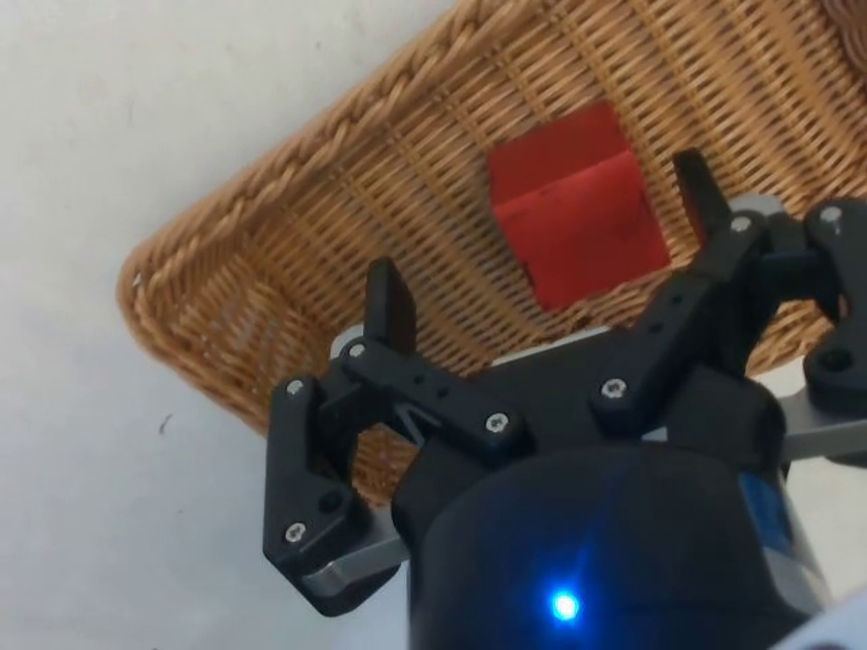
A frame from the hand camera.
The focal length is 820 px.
The red cube is roughly 5.0 centimeters across.
Of the wicker basket and the red cube, the one nearer the lens is the red cube.
